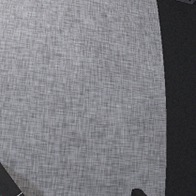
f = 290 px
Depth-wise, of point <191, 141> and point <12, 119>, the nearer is point <12, 119>.
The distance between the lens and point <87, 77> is 34.7 centimeters.
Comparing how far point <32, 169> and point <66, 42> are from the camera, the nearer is point <32, 169>.
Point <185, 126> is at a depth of 142.3 centimeters.
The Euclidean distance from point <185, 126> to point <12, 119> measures 124.7 centimeters.
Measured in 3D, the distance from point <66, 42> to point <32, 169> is 15.9 centimeters.
